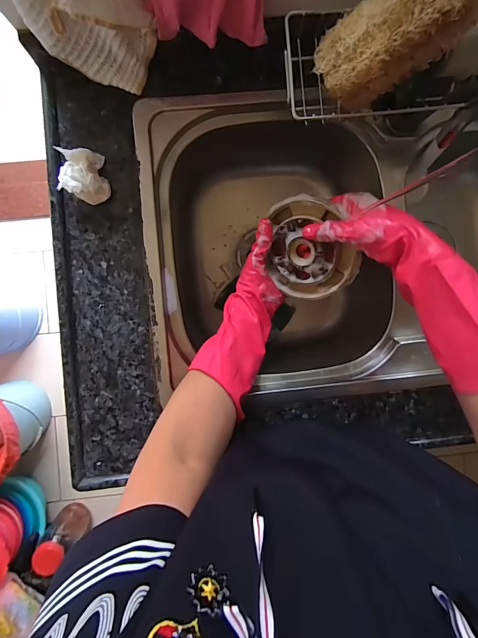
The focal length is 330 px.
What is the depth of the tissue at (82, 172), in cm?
40.2
